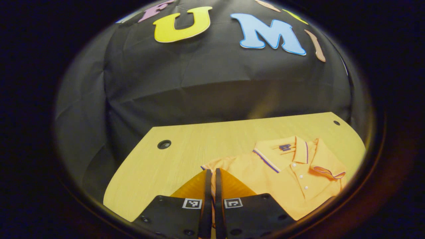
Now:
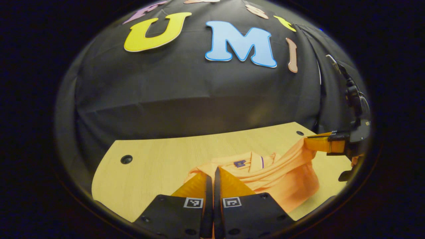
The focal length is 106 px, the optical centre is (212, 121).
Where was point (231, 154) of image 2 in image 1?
[276, 138]
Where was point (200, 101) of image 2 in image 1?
[241, 86]
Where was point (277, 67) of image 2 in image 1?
[307, 55]
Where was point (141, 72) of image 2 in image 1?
[178, 60]
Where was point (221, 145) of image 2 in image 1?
[265, 129]
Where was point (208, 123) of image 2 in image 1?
[250, 108]
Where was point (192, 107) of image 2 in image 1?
[234, 92]
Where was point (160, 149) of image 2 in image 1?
[202, 133]
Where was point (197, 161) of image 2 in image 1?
[241, 145]
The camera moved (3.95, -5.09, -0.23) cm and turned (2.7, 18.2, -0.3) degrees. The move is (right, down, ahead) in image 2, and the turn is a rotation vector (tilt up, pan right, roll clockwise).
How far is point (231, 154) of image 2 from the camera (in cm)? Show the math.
Match in image 1: (276, 138)
Lens distortion: too large to triangulate
Depth by eye ≈ 34.0 cm
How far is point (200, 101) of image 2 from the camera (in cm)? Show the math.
Match in image 1: (241, 86)
Lens distortion: too large to triangulate
Depth by eye ≈ 42.8 cm
